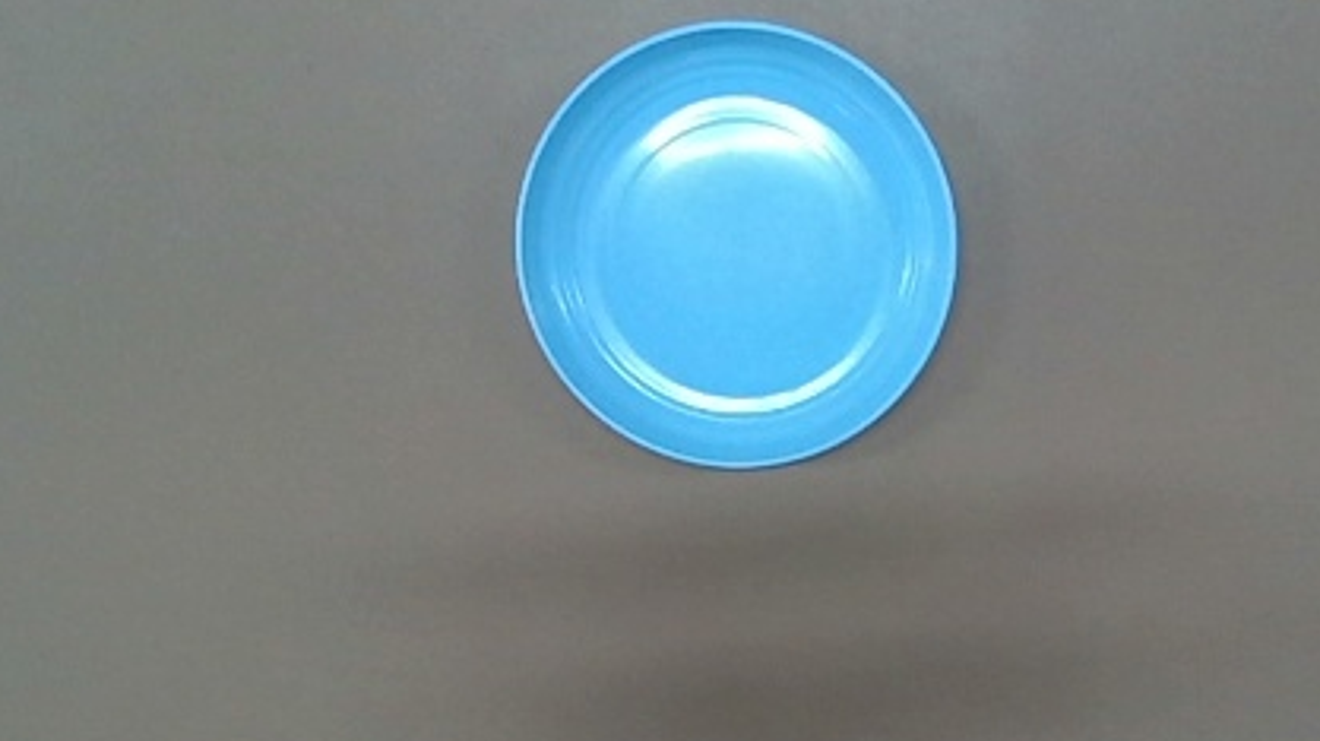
Is the tape @ (1048, 451)'s width bigger than 5 inches? If it isn't there, say "N/A". Answer: N/A
I'd like to know the width of the blue plate @ (735, 245). No need to be exact. If it isn't there, say "N/A". Answer: Measured across, the blue plate @ (735, 245) comes to 8 inches.
